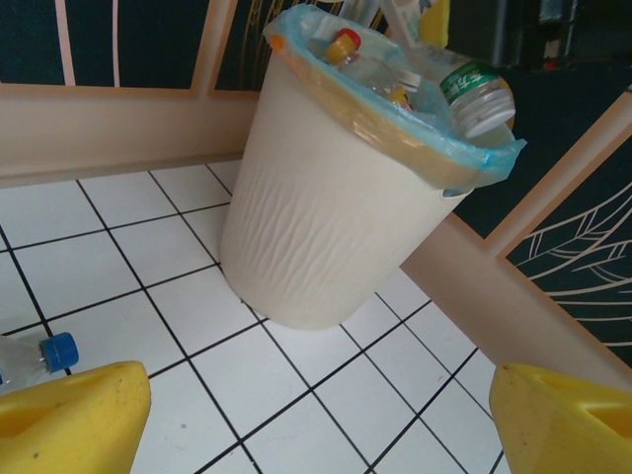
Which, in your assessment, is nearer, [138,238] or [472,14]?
[472,14]

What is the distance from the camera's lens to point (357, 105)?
0.952 feet

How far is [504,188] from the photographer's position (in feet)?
1.958

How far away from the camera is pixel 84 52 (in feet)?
1.501

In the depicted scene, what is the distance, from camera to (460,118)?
0.971 ft

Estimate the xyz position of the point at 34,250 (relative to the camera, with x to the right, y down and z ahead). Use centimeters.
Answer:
(-30.8, 1.2, 42.5)

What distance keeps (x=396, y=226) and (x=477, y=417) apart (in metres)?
0.315

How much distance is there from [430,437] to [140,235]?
434 millimetres

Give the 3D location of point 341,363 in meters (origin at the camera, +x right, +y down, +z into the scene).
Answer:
(0.034, 0.155, 0.484)

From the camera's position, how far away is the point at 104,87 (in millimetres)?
502

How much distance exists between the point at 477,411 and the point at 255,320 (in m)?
0.320

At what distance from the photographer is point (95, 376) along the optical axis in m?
0.082

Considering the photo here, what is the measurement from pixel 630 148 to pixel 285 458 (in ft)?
1.797

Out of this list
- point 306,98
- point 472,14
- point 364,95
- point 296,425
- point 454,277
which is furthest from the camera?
point 454,277

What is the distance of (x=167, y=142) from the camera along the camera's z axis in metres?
0.630

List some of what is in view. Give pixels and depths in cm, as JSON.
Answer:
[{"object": "wall", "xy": [100, 129], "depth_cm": 53.7}, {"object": "bin", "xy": [316, 227], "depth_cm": 37.6}]

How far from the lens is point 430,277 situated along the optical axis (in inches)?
28.08
